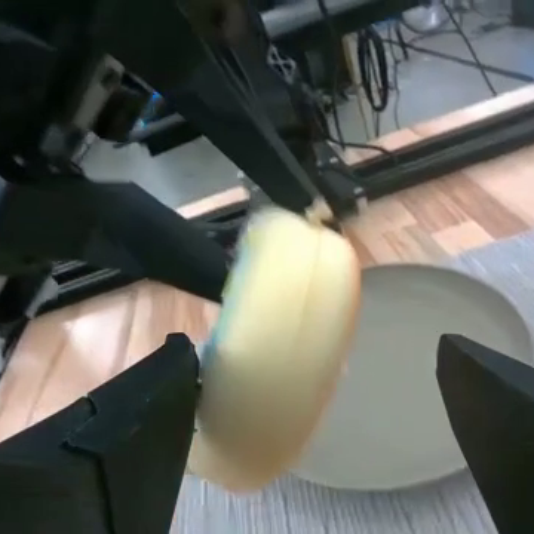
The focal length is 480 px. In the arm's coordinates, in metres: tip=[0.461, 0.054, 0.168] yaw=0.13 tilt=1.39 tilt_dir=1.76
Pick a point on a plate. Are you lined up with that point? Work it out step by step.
Plate: pixel (381, 447)
Going straight down, the gripper lands at: (319, 352)
Gap right in the picture ~ 0.008 m
Gap up in the picture ~ 0.104 m, after correcting for the viewing angle (in raw pixels, the point is below the landing spot)
Picture right, in the arm's axes = (cos(yaw), sin(yaw)) = (cos(0.13), sin(0.13)) = (0.992, 0.130)
Picture up, in the arm's axes = (-sin(yaw), cos(yaw)) = (-0.130, 0.992)
Move = gap right * picture right + gap up * picture up = 0.008 * (0.992, 0.130) + 0.104 * (-0.130, 0.992) = (-0.006, 0.104) m
Goal = tip + move = (0.461, 0.054) + (-0.006, 0.104) = (0.455, 0.158) m
Length of the move = sqrt((-0.006)**2 + 0.104**2) = 0.104 m
Lined up (within 0.02 m)? 0.104 >= 0.02, so no
